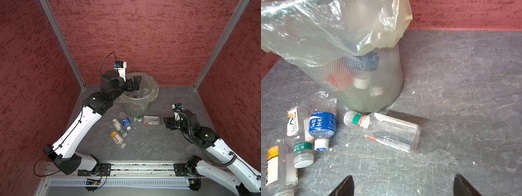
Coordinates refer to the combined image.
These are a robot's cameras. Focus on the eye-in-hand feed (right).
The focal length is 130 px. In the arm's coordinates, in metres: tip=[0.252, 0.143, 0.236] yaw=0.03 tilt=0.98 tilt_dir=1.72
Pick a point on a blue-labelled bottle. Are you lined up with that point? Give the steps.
Blue-labelled bottle: pixel (323, 123)
Going straight down, the gripper lands at: (419, 184)
Offset right in the picture ≈ -0.236 m
Offset up in the picture ≈ 0.132 m
Picture right, in the arm's axes = (cos(yaw), sin(yaw)) = (cos(0.03), sin(0.03)) = (1.000, 0.030)
Picture up, in the arm's axes = (-sin(yaw), cos(yaw)) = (-0.030, 1.000)
Move = offset right * picture right + offset up * picture up = -0.236 * (1.000, 0.030) + 0.132 * (-0.030, 1.000) = (-0.240, 0.125) m
Target = tip + move = (0.252, 0.143) + (-0.240, 0.125) = (0.012, 0.268) m
Distance to move = sqrt((-0.240)^2 + 0.125^2) = 0.271 m
Lined up (within 0.02 m)? 0.271 >= 0.02, so no
